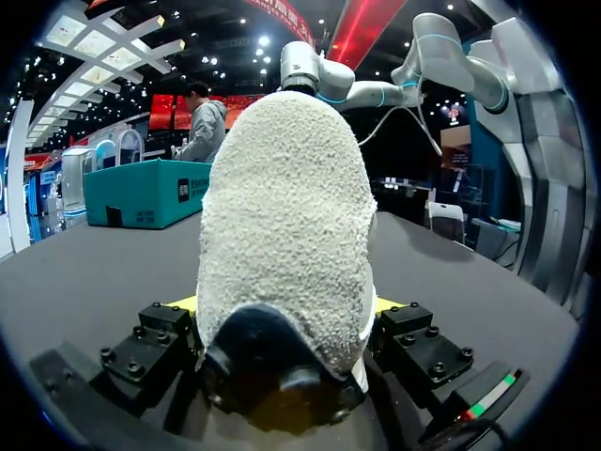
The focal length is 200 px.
The distance from the camera to the spot at pixel x=262, y=63 is three hundred sixty-five centimetres.
The spot at pixel x=302, y=355 has a depth from the camera of five centimetres.
The distance between the camera and the spot at pixel x=241, y=337 comes out to five centimetres.
Comparing the spot at pixel x=211, y=312 with the spot at pixel x=178, y=80, the nearer to the camera is the spot at pixel x=211, y=312.
Of the spot at pixel x=302, y=206 and the spot at pixel x=193, y=183, the one farther from the camera is the spot at pixel x=193, y=183.
The spot at pixel x=302, y=206 and the spot at pixel x=262, y=63 are five hundred forty-one centimetres apart.
